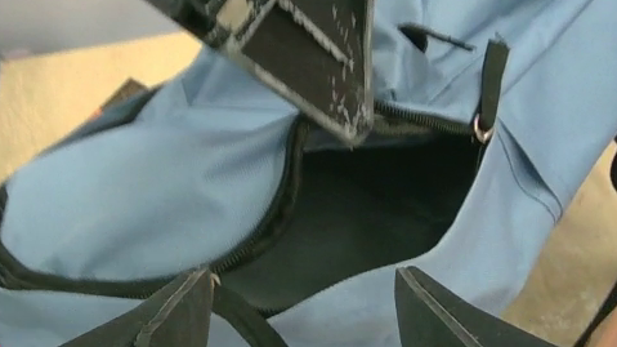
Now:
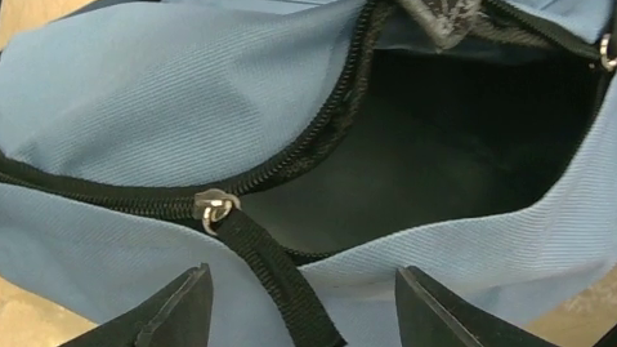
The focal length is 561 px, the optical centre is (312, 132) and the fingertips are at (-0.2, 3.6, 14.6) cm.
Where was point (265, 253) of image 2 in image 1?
[242, 313]
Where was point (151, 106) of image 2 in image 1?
[143, 216]
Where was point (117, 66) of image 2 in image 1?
[111, 187]
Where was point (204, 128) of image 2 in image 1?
[186, 227]
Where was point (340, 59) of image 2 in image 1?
[281, 164]
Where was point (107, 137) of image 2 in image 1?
[113, 244]
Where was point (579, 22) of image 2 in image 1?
[456, 109]
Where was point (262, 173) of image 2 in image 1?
[234, 255]
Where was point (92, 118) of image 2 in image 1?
[98, 231]
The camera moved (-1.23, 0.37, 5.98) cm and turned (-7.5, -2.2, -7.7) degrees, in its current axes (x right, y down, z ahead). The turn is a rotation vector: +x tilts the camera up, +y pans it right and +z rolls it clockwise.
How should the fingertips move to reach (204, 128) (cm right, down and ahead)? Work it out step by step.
Match in image 1: (186, 227)
Lens distortion: small
Corrected for the turn = (186, 227) rotated by (7.5, 2.2, 7.7) degrees = (203, 137)
Parallax in y = 137 - 128 = 9 px, too small to triangulate
Estimated depth: about 17.4 cm
Right of the camera = (x - centre x) * depth / focal length = (204 - 312) * 17.4 / 561 = -3.3 cm
Down from the camera = (y - centre y) * depth / focal length = (128 - 132) * 17.4 / 561 = -0.1 cm
From the fingertips = (right, down, depth) - fingertips = (-3.3, -0.1, 17.4) - (-0.2, 3.6, 14.6) = (-3.1, -3.7, 2.8) cm
Between the fingers? no
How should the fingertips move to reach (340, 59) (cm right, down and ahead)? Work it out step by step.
Match in image 1: (281, 164)
Lens distortion: small
Corrected for the turn = (281, 164) rotated by (7.5, 2.2, 7.7) degrees = (303, 88)
Parallax in x = 303 - 340 = -37 px
Pixels from centre = 303 - 312 = -9 px
Depth = (focal length * move right - pixels from centre * move ahead) / parallax = (561 * (-1.23) - (-9) * 5.98) / (-37) = (-690.03 - (-53.82)) / (-37) = -636.21 / (-37) = 17.2 cm
Right of the camera = (x - centre x) * depth / focal length = (340 - 312) * 17.2 / 561 = 0.9 cm
Down from the camera = (y - centre y) * depth / focal length = (59 - 132) * 17.2 / 561 = -2.2 cm
From the fingertips = (right, down, depth) - fingertips = (0.9, -2.2, 17.2) - (-0.2, 3.6, 14.6) = (1.1, -5.8, 2.6) cm
Between the fingers? no
